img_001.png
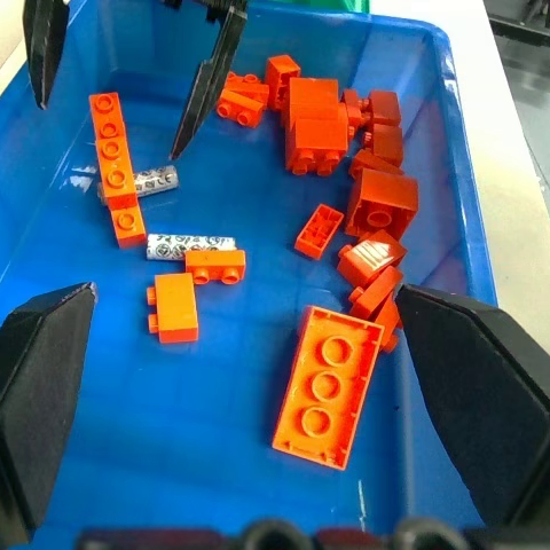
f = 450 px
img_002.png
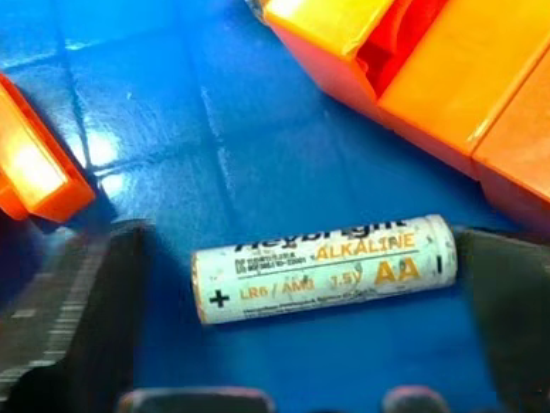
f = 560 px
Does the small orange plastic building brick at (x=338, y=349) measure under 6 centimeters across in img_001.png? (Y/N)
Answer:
Y
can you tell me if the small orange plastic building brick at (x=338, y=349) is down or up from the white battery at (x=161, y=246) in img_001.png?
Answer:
down
